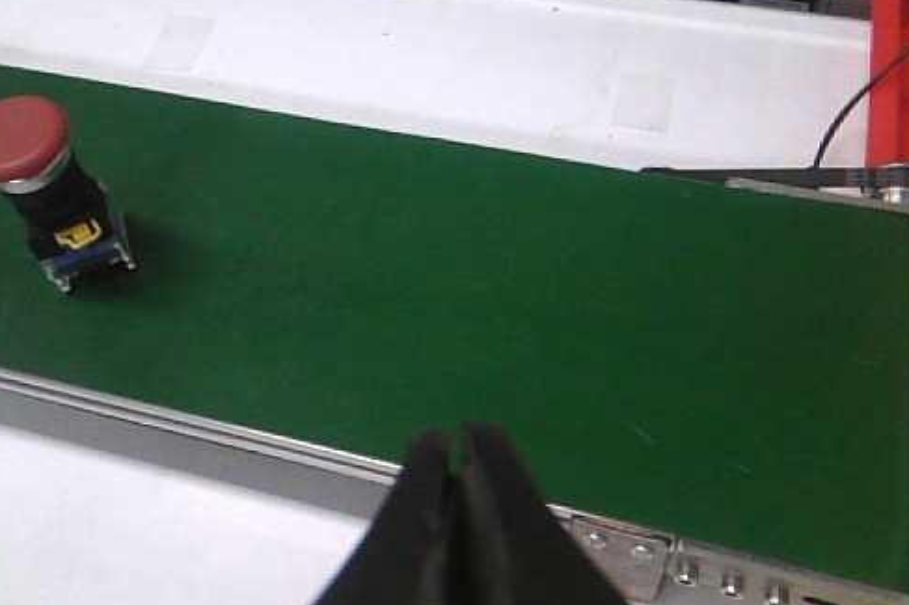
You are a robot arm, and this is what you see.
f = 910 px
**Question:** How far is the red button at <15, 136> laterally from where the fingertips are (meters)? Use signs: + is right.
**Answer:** -0.153

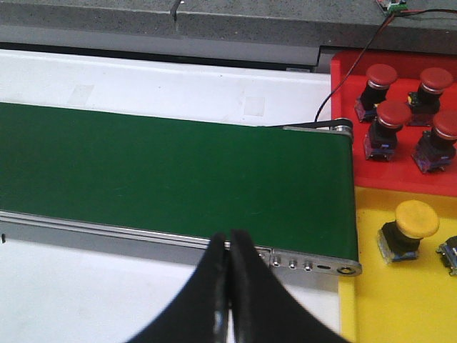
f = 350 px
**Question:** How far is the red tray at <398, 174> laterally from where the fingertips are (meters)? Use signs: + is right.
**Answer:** +0.210

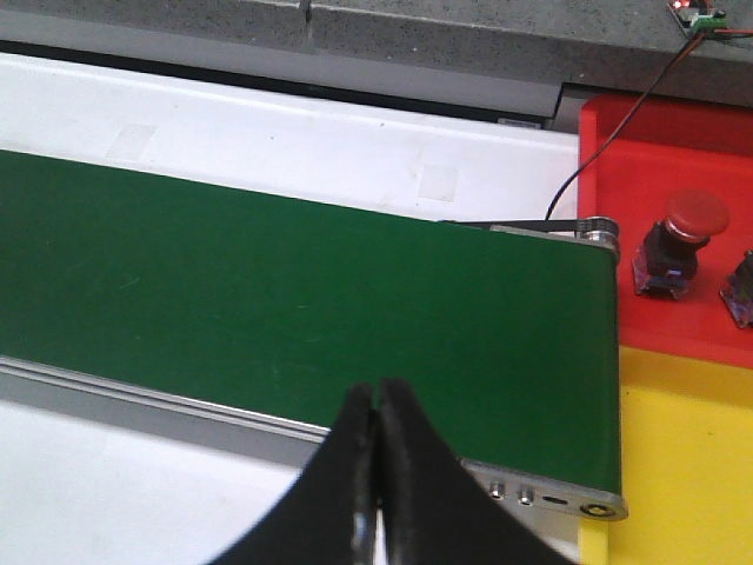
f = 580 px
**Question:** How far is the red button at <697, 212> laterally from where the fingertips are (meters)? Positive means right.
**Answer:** +0.198

